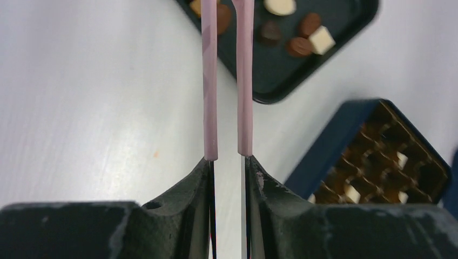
Ranking the objects by how close they appear to the image's bottom edge, closest first, does the white square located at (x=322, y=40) rank above the brown gridded liner?
no

Would the horizontal pixel coordinate of the centre be smaller than that of the white square?
yes

Pushing the white square from its right side in the image, would it travel toward the edge or the middle of the photo?
the middle

On which side should I place a label so it stays clear of the brown gridded liner, right or left?
left

